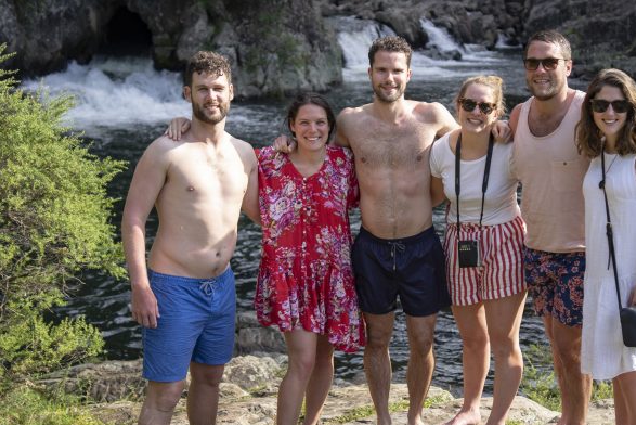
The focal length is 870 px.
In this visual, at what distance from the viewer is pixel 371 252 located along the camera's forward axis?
4714 mm

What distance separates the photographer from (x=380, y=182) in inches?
185

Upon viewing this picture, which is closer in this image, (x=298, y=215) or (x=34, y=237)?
(x=298, y=215)

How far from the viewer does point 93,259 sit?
818 centimetres

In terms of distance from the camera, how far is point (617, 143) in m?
4.02

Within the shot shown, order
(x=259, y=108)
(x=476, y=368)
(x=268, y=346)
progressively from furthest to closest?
(x=259, y=108), (x=268, y=346), (x=476, y=368)

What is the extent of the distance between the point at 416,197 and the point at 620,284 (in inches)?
46.2

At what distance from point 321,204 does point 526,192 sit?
1079 mm

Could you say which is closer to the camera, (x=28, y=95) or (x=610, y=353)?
(x=610, y=353)

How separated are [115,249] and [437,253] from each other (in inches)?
166

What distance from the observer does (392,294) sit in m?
4.73

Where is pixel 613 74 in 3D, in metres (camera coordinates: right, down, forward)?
(1.40, -0.65, 4.04)

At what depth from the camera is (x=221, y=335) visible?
4531 millimetres

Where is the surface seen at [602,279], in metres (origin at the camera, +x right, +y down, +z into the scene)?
(1.37, 0.32, 4.12)

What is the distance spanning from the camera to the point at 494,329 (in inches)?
184

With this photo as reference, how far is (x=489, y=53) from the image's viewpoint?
36.1m

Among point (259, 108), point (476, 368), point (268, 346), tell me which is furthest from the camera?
point (259, 108)

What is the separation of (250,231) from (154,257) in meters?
10.4

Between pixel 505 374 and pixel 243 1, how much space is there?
78.5 ft

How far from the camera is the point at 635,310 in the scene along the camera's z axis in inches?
155

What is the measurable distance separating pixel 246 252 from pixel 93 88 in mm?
13388

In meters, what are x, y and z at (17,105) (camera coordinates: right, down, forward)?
(-2.53, -0.90, 7.59)

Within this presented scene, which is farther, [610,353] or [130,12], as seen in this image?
[130,12]
